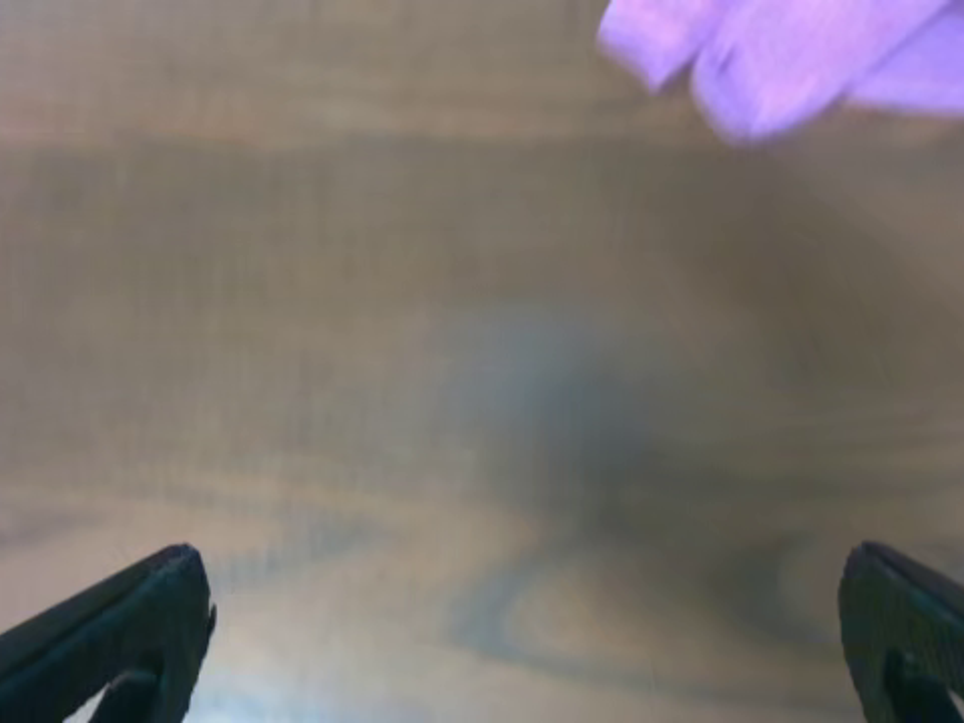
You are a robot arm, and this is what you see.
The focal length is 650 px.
Projected onto the approach axis, the distance from the fingertips to the cloth at pixel (924, 57) comes to 27.1 cm.
For the fingers to line up with the cloth at pixel (924, 57), the hand should shift 19.5 cm right.
